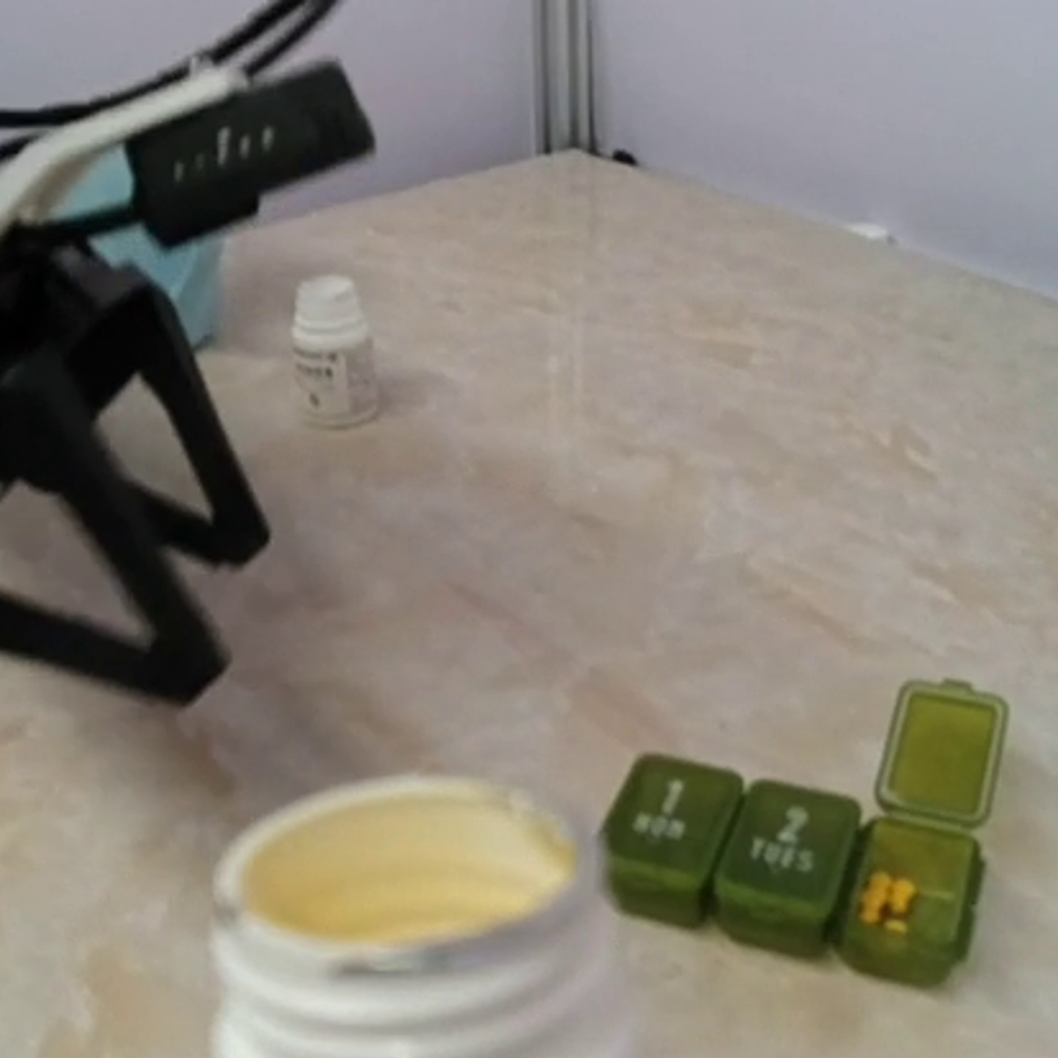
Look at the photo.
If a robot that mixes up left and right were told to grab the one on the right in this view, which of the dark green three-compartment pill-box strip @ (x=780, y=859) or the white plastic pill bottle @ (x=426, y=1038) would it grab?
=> the white plastic pill bottle
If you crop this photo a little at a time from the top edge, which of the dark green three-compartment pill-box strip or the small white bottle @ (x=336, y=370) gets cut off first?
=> the small white bottle
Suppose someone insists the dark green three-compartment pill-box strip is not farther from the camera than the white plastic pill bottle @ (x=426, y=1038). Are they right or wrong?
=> wrong
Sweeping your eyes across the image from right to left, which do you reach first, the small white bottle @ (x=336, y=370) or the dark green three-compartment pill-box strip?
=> the dark green three-compartment pill-box strip
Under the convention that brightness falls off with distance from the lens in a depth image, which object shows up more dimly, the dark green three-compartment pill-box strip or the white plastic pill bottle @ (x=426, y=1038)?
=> the dark green three-compartment pill-box strip
